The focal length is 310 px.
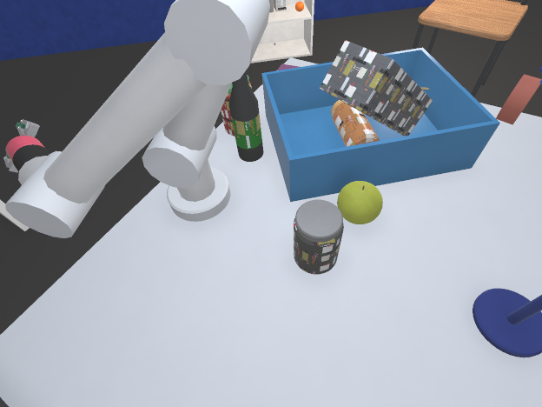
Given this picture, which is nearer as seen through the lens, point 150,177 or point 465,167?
point 465,167

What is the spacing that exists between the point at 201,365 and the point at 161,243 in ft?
0.790

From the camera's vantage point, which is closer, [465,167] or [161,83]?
[161,83]

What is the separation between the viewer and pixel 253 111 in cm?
62.8

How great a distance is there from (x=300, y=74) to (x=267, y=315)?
1.811ft

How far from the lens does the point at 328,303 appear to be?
1.687 feet

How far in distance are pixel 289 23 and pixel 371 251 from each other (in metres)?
2.354

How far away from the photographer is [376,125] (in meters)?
0.773

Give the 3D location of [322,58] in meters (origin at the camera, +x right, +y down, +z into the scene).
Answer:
(0.385, -1.079, 2.323)

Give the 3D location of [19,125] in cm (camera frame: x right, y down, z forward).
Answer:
(-48.9, -15.1, 60.6)

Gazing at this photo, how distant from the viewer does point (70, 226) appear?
1.587 ft

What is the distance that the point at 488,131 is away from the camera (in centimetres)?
59.1

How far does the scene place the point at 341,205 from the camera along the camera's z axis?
57.1 cm

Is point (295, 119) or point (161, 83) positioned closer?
point (161, 83)

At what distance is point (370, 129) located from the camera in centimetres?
66.8

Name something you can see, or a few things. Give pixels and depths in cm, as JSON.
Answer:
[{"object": "bottle", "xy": [246, 120], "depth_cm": 63.5}, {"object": "jar", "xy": [317, 236], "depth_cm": 45.2}, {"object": "box", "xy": [376, 88], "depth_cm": 53.6}]

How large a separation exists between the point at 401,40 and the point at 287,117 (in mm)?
2140

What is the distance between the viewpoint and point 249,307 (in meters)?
0.518
